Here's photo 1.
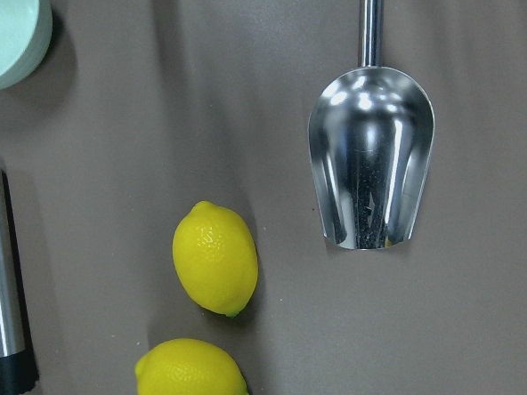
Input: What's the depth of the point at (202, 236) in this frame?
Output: 307 mm
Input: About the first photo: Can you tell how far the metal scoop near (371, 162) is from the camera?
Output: 326 mm
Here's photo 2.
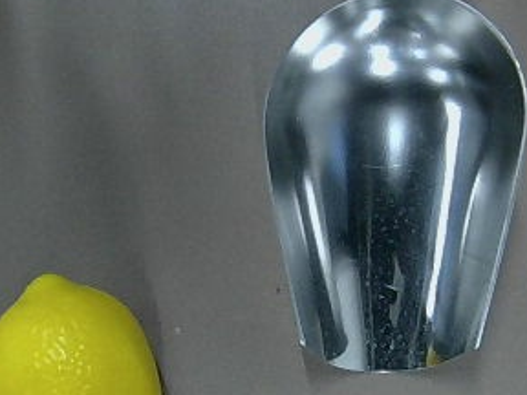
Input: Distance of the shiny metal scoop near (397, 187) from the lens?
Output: 329 mm
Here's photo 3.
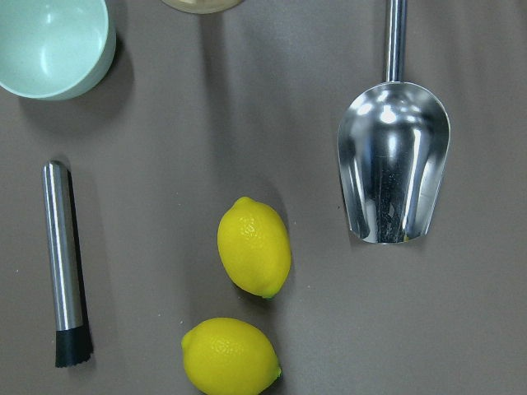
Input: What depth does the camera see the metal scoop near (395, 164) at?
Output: 345 mm
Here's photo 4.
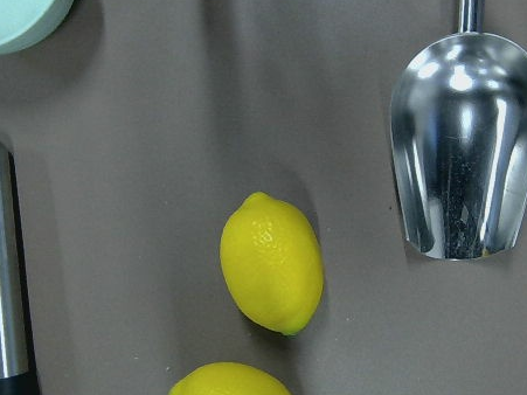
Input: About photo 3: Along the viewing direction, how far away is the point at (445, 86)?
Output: 371 mm
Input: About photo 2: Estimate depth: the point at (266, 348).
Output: 351 mm
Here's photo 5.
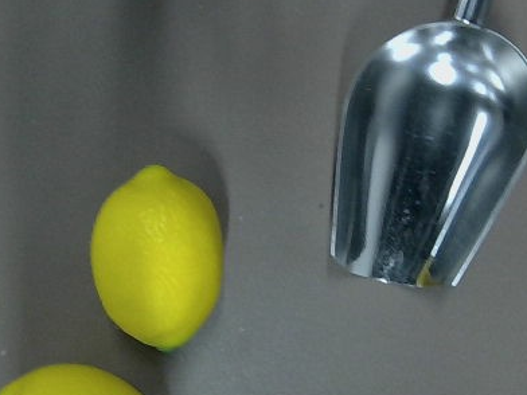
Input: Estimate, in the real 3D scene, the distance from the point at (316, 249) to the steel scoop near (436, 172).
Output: 80 mm
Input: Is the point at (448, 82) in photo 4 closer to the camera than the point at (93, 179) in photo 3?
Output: yep
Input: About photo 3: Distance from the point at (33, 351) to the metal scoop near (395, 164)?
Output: 416 mm
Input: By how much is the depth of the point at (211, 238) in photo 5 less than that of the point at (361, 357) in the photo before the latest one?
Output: 66 mm
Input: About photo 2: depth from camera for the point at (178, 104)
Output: 363 mm
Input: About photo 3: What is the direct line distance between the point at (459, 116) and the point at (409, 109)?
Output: 68 mm
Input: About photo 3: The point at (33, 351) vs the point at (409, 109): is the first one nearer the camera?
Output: nope
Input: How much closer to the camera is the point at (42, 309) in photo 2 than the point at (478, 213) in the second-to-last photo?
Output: 46 mm
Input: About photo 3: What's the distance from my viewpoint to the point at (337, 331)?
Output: 369 mm
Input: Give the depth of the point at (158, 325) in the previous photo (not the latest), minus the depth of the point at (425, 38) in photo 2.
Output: 73 mm
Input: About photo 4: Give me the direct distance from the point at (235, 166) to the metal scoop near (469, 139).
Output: 162 mm
